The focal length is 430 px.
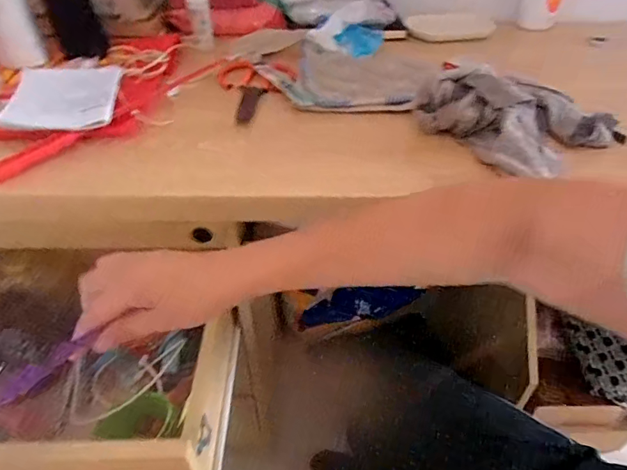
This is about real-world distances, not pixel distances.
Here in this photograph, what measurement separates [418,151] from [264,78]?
0.255 m

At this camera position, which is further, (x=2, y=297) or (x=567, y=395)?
(x=567, y=395)

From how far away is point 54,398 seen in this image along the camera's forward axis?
0.496 metres

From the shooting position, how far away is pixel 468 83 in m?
0.467

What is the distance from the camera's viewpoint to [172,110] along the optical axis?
1.733 ft

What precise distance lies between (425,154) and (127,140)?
1.043ft

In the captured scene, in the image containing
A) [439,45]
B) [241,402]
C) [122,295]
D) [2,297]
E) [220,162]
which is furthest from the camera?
[241,402]

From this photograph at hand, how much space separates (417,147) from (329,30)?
0.854 feet

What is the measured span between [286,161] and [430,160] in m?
0.154

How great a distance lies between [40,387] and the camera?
0.494 metres

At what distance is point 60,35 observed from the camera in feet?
2.110

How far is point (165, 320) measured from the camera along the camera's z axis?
32.3 cm

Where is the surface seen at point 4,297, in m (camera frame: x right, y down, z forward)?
(-0.371, 0.075, 0.534)

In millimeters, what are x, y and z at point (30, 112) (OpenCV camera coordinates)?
(-304, -132, 482)

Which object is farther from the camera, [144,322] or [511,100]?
[511,100]

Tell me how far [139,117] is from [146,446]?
1.127 ft

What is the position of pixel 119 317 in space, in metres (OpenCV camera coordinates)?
(-0.141, 0.060, 0.320)

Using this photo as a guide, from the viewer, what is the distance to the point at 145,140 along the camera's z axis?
1.570ft

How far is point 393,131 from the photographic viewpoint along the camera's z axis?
0.488 m

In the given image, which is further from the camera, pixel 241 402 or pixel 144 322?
pixel 241 402

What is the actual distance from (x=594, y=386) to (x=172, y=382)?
2.409 ft

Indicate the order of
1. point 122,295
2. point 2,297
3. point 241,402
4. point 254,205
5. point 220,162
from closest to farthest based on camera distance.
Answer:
point 122,295, point 254,205, point 220,162, point 2,297, point 241,402

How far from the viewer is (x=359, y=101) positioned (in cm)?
53.5
